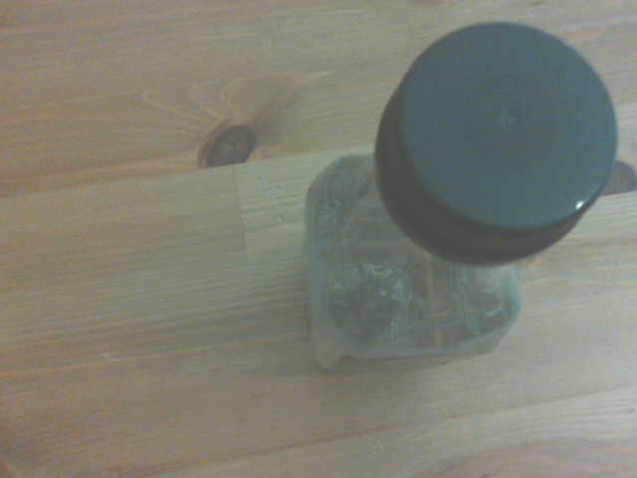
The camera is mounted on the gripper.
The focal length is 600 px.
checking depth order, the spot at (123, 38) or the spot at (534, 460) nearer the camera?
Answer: The spot at (534, 460).
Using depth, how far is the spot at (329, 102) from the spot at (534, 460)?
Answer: About 8.0 inches.
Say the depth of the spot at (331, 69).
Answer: About 12.7 inches.
